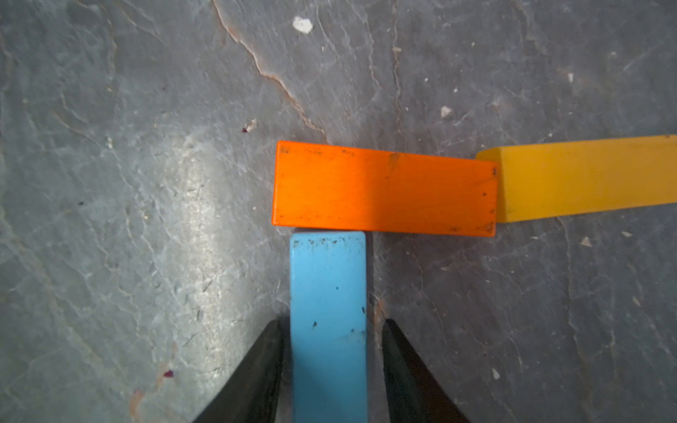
Are my finger tips less than 5 cm off from the yellow block at [586, 179]? Write 1 for yes and 0 for no.
=> 0
What 3D move, in the hand's own frame, puts the fingertips on the light blue block at [328, 278] in cm?
=> 0.2 cm to the left, 2.5 cm up and 0.5 cm forward.
Where does the orange block at [384, 189] sit relative to the end effector, in its frame, along all three axes in cm?
=> 1.9 cm to the right, 5.2 cm up and 2.2 cm forward.
